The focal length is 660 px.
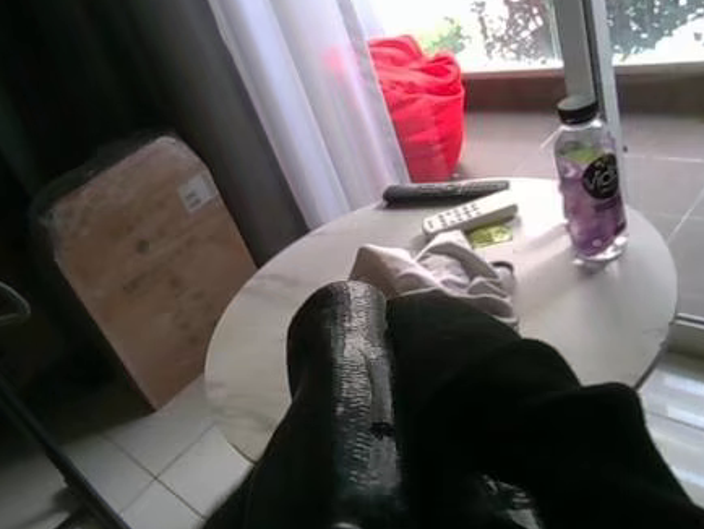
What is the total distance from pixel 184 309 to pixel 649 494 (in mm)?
1345

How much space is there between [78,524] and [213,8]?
3.214ft

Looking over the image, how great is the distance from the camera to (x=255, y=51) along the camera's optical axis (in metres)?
1.245

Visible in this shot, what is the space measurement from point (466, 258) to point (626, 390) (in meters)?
0.642

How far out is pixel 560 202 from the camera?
31.82 inches

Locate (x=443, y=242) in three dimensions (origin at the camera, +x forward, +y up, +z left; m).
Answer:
(0.748, 0.025, -0.103)

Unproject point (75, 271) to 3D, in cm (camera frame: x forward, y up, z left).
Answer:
(120.0, -1.4, 51.3)

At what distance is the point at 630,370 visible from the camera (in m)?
0.563

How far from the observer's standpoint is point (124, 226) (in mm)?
1249

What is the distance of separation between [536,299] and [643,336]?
117 millimetres

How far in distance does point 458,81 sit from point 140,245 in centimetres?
91.9

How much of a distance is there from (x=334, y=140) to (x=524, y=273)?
2.112 feet

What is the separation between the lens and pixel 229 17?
4.081ft

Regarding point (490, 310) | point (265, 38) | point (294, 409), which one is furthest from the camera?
point (265, 38)

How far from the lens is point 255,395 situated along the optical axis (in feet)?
2.288

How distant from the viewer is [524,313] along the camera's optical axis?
66.6 centimetres

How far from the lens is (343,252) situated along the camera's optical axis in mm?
885

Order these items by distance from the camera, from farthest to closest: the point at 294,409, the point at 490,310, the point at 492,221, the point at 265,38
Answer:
the point at 265,38
the point at 492,221
the point at 490,310
the point at 294,409

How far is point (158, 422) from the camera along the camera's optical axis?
4.310ft

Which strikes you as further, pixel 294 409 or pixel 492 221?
pixel 492 221

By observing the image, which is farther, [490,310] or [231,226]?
[231,226]

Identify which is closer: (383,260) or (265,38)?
(383,260)

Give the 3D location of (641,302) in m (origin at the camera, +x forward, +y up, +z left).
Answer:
(0.627, -0.036, -0.274)
